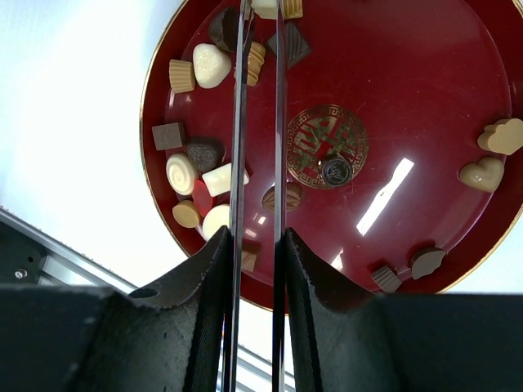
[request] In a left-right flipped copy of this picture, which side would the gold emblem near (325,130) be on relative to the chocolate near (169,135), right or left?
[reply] left
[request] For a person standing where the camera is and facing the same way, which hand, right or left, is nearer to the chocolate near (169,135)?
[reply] left
